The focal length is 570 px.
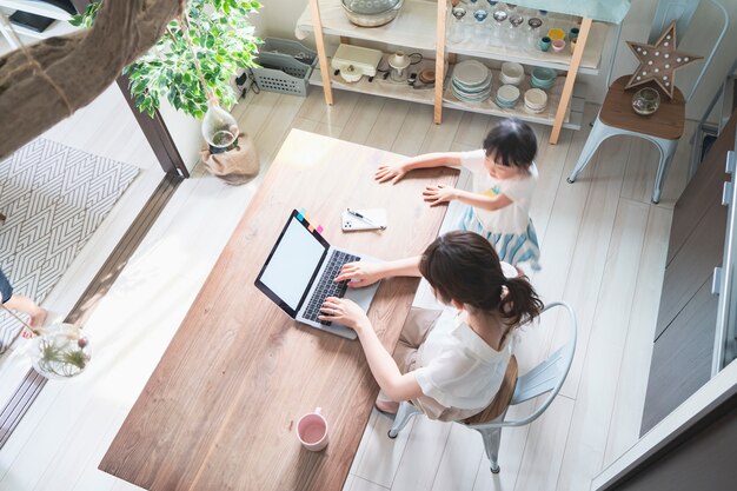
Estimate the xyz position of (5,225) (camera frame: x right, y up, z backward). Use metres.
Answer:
(-1.89, 0.10, -2.98)

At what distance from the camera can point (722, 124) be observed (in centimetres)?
256

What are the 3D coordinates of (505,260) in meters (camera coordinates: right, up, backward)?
(0.56, -0.06, -2.33)

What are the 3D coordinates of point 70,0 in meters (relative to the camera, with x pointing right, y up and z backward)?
(-1.32, 1.08, -2.52)

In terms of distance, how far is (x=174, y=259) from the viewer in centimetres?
285

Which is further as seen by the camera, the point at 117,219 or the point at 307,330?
the point at 117,219

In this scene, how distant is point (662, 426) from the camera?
1.67m

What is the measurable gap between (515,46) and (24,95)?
2.35m

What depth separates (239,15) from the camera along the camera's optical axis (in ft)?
7.85

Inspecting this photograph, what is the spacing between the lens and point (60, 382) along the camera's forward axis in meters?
2.52

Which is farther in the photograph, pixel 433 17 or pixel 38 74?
pixel 433 17

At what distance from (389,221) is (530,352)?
38.4 inches

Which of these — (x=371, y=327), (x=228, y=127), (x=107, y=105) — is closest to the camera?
(x=371, y=327)

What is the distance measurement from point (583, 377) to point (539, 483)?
1.60 ft

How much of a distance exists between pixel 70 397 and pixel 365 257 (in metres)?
1.54

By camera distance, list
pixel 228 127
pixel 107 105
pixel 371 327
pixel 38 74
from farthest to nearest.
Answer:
pixel 107 105
pixel 228 127
pixel 371 327
pixel 38 74

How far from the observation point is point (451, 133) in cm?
321

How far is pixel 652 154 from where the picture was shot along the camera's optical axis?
3031 mm

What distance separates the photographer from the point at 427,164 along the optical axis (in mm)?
2061

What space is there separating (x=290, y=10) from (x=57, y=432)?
8.20ft

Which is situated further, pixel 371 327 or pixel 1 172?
pixel 1 172

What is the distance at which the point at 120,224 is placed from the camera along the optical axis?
298cm

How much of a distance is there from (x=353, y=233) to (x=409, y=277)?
249 millimetres
